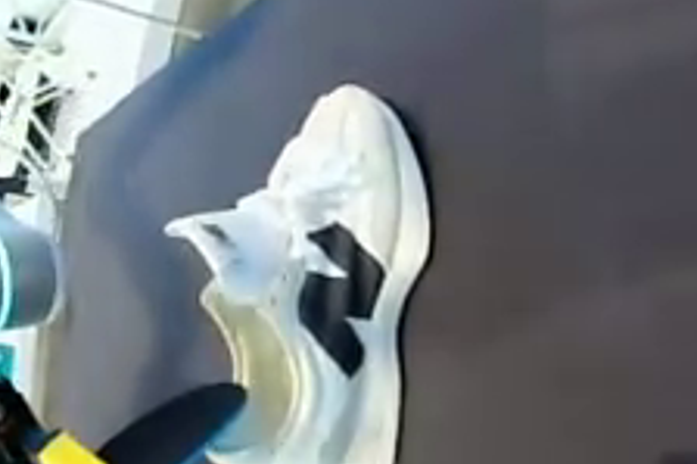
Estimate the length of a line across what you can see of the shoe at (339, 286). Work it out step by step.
Physical size ≈ 14.8 cm
Edges: (207, 313), (421, 271)
Apparent size = sqrt((421 - 207)^2 + (313 - 271)^2) = 218 px
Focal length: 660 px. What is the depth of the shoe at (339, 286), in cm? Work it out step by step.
Distance = focal length * physical size / apparent size = 660 * 14.8 / 218 = 44.8 cm
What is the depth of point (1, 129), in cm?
366.6
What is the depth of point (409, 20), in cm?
50.1
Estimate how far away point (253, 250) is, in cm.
39.1
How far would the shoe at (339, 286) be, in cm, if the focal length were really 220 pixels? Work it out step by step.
Distance = focal length * physical size / apparent size = 220 * 14.8 / 218 = 14.9 cm
